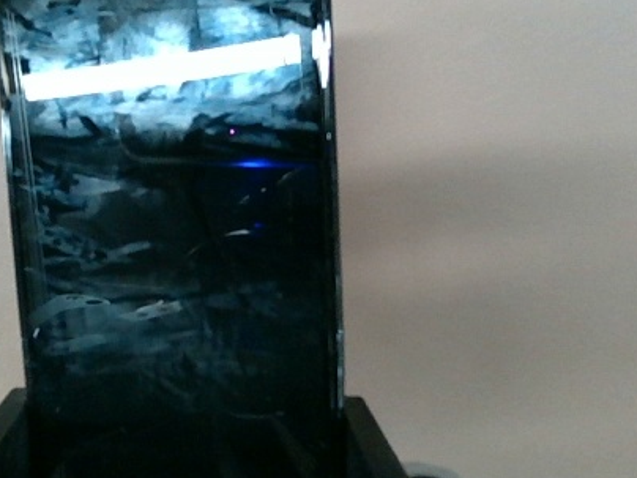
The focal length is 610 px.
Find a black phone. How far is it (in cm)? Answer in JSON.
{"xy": [164, 59], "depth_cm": 12.5}
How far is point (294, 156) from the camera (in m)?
0.125
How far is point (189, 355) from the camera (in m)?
0.131
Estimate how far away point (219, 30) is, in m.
0.123
